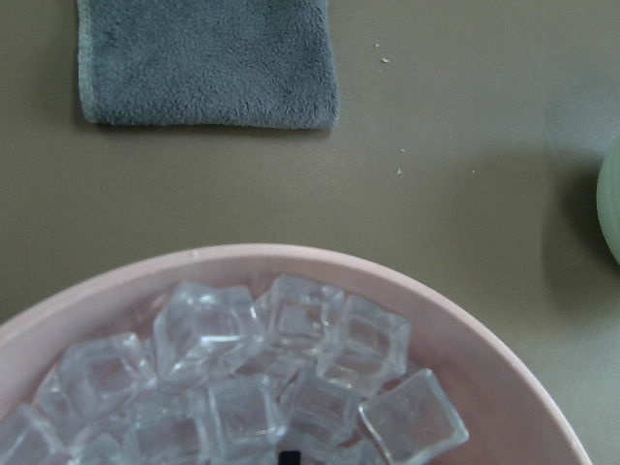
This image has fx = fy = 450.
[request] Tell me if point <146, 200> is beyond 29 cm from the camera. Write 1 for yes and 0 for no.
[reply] 0
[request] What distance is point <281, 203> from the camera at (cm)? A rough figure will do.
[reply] Somewhere near 23 cm.
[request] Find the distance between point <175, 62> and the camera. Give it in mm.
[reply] I'd estimate 216 mm.
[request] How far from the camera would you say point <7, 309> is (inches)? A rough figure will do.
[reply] I'd estimate 7 in.
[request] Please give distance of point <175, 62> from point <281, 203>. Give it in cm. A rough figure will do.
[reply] My estimate is 8 cm.
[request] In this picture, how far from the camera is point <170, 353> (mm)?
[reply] Estimated at 147 mm.
